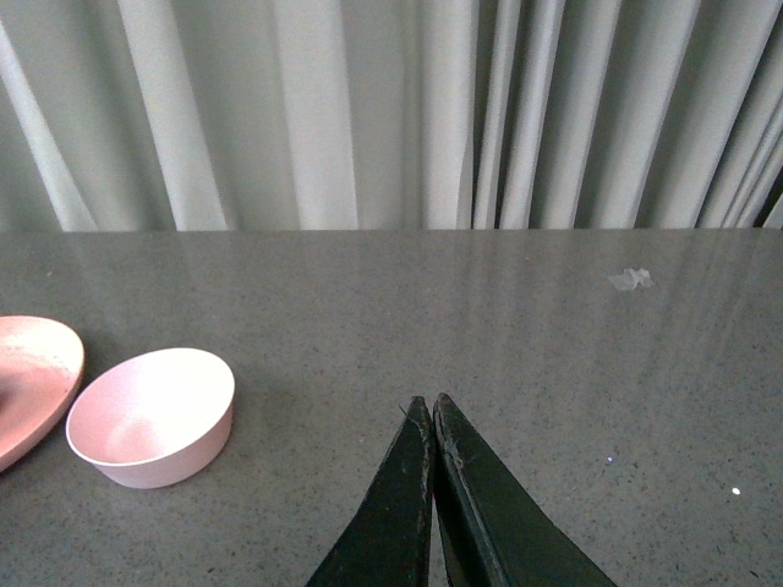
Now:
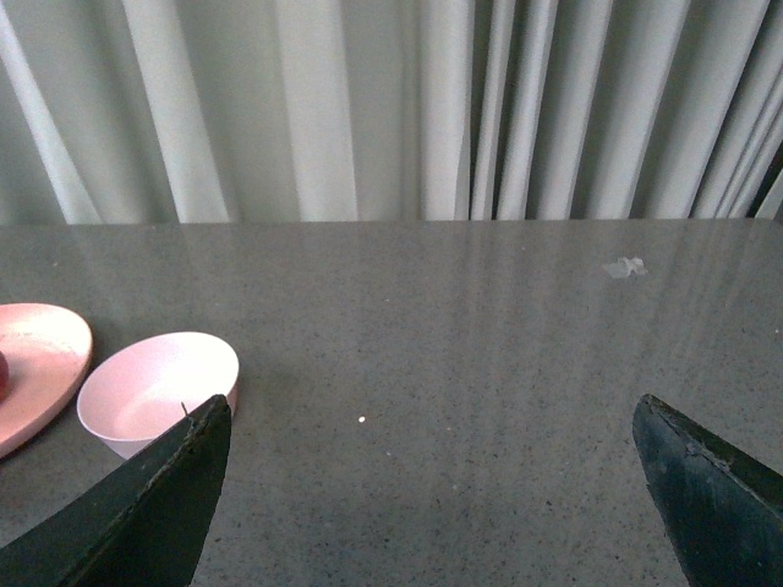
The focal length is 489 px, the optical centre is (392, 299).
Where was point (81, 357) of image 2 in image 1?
[73, 373]
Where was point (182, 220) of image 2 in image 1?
[180, 228]
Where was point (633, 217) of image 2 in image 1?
[638, 226]
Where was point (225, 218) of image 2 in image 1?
[223, 225]
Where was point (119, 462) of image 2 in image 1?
[109, 486]
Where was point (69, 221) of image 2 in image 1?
[64, 229]
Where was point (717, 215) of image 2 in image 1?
[724, 225]
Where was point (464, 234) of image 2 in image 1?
[466, 243]
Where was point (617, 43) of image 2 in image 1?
[623, 50]
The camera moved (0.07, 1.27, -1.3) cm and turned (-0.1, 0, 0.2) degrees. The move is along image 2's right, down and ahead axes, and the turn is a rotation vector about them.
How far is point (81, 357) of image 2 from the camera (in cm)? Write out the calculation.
In image 1: (73, 373)
Lens distortion: small
With the camera's turn undone = (73, 373) rotated by (0.1, 0, -0.2) degrees = (73, 373)
Shift in y = 373 - 357 = 16 px
Pixels from centre = 373 - 299 = 74 px
Depth = (focal length * move down - pixels from centre * move ahead) / shift = (489 * 1.27 - 74 * (-1.3)) / 16 = (621.03 - (-96.2)) / 16 = 717.23 / 16 = 44.8 cm
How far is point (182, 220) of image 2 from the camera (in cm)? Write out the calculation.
In image 1: (180, 228)
Lens distortion: small
With the camera's turn undone = (180, 228) rotated by (0.1, 0, -0.2) degrees = (180, 228)
Shift in y = 228 - 220 = 8 px, too small to triangulate
Estimated depth ≈ 74.6 cm
